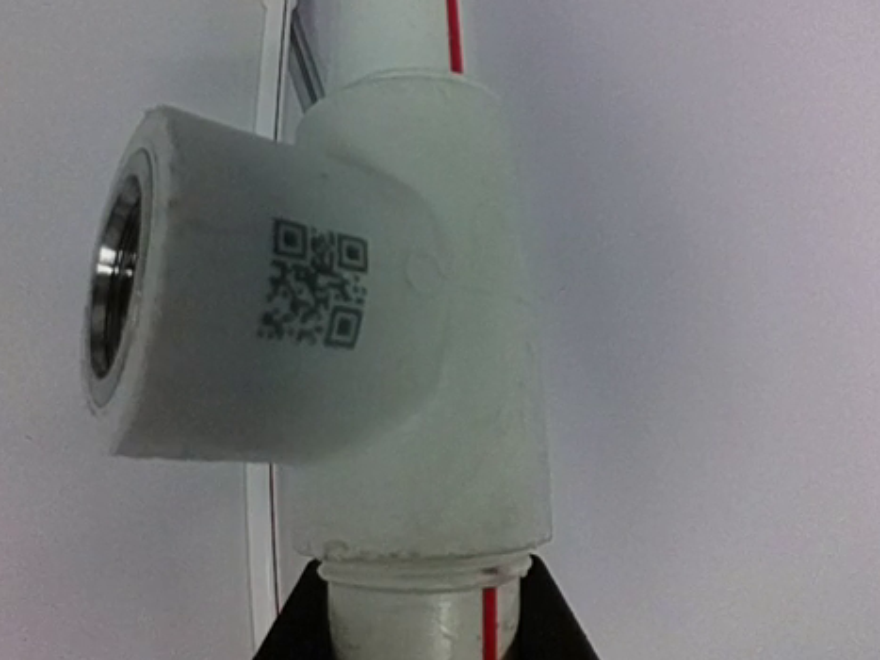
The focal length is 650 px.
> How far are the fingers' ends from the QR-marked tee at (328, 349)?
The QR-marked tee at (328, 349) lies roughly 0.052 m from the fingertips.
> the red-striped pipe at (413, 642) less than 0.015 m from the end effector fingertips
Write 1 for yes and 0 for no.
0
